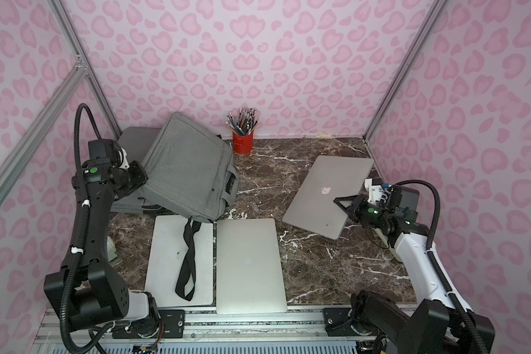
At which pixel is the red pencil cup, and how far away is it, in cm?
(242, 144), 112.2 cm
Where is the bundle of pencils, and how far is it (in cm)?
(243, 124), 111.3 cm
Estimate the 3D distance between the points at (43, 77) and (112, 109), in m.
0.366
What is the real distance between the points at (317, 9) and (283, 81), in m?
0.277
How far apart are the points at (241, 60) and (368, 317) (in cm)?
89.4
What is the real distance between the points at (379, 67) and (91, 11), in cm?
105.1
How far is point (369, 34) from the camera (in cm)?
90.8
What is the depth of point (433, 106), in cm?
88.7
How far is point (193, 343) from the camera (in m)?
0.724
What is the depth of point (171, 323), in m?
0.746
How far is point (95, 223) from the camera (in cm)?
46.8
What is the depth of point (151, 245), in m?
0.894
